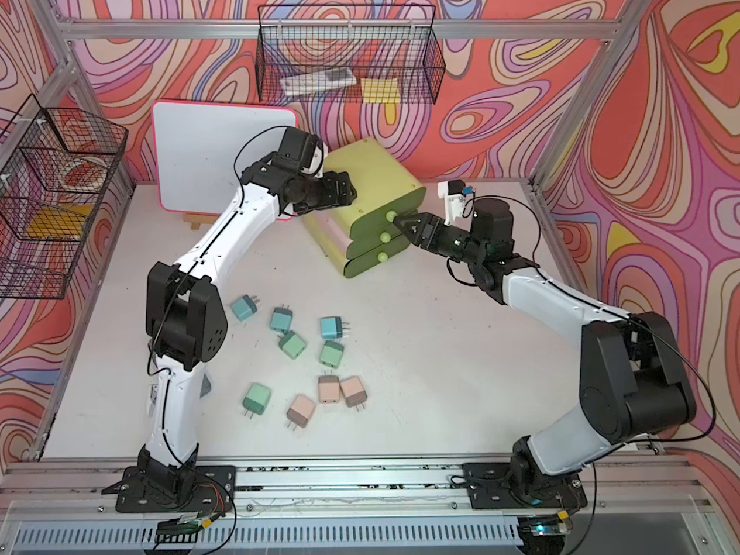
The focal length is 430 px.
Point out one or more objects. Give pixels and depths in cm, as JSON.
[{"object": "grey remote in back basket", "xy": [340, 75], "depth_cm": 89.7}, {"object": "yellow item in left basket", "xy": [47, 223], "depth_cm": 73.2}, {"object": "yellow sponge in back basket", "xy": [374, 86], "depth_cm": 92.0}]
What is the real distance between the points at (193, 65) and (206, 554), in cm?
95.6
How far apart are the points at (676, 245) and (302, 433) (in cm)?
77.3
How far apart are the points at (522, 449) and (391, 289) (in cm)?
42.2
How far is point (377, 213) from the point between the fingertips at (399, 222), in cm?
5.1
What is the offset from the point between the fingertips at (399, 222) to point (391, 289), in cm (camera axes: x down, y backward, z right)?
16.0, -13.8, 0.8
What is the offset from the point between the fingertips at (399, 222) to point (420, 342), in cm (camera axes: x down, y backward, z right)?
25.8, -4.2, 5.5
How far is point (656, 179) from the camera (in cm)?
83.6
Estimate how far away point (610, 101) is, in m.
0.98
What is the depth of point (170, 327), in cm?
55.9
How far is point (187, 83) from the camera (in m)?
1.03
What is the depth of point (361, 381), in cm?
86.4
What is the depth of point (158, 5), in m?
0.89
